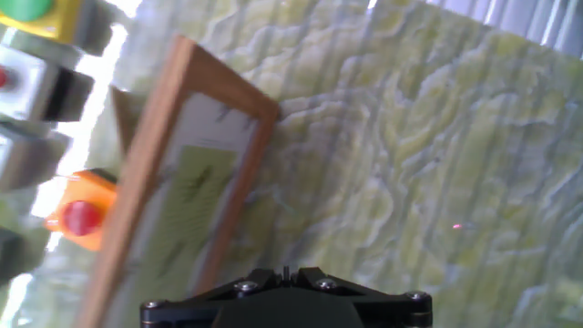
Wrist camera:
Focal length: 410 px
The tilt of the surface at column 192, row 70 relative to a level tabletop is 77 deg.
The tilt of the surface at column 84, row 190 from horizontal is 4 deg.
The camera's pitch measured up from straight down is 4 deg.
